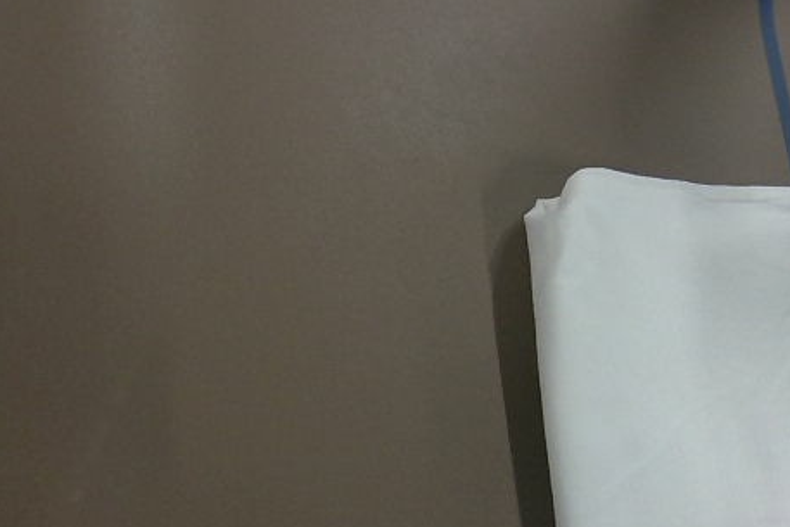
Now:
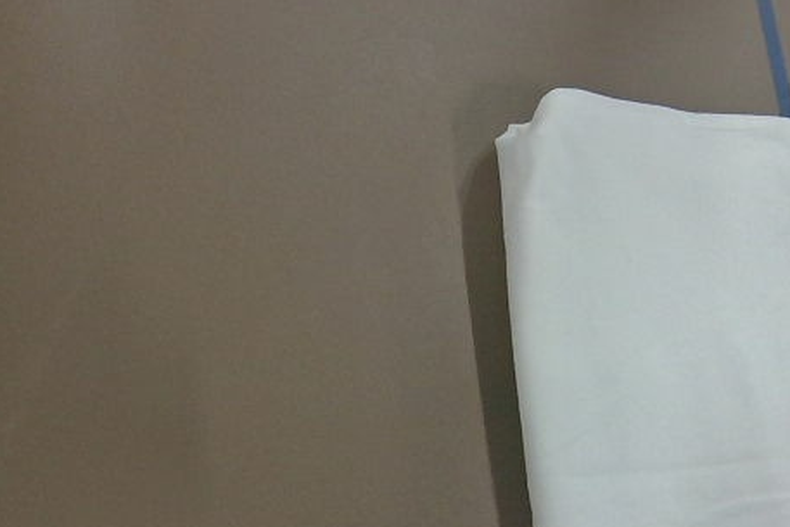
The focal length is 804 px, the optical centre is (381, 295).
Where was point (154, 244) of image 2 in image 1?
[207, 321]
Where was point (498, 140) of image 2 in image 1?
[527, 216]
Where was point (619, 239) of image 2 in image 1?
[643, 309]
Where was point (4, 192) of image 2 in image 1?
[68, 274]
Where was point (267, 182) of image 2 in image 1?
[310, 259]
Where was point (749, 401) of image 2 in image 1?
[768, 466]
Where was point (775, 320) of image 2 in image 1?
out of view
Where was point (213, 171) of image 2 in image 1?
[261, 250]
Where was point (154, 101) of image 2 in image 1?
[206, 184]
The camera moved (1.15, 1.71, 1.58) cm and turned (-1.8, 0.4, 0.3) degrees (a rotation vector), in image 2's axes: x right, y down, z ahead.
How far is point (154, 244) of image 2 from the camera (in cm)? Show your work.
Same point in image 1: (207, 321)
Lens distortion: small
Without the rotation = (207, 321) rotated by (1.8, -0.4, -0.3) degrees = (201, 297)
Shift in y = 297 - 244 = 53 px
Pixels from centre = 297 - 295 = 2 px
Depth = (focal length * move down - pixels from centre * move ahead) / shift = (804 * 1.71 - 2 * 1.58) / 53 = (1374.84 - 3.16) / 53 = 1371.68 / 53 = 25.9 cm
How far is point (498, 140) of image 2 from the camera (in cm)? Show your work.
Same point in image 1: (527, 216)
Lens distortion: small
Without the rotation = (527, 216) rotated by (1.8, -0.4, -0.3) degrees = (521, 190)
Shift in y = 190 - 140 = 50 px
Pixels from centre = 190 - 295 = -105 px
Depth = (focal length * move down - pixels from centre * move ahead) / shift = (804 * 1.71 - (-105) * 1.58) / 50 = (1374.84 - (-165.9)) / 50 = 1540.74 / 50 = 30.8 cm
